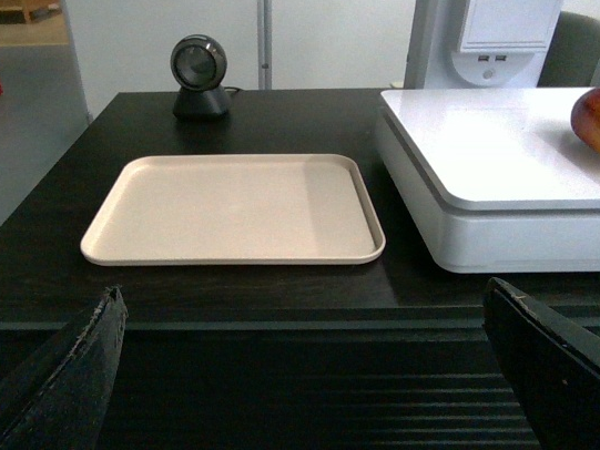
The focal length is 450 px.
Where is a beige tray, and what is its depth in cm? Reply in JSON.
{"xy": [235, 208], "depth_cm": 50.7}
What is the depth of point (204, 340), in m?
0.39
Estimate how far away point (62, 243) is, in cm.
46.3
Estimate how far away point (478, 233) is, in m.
0.36
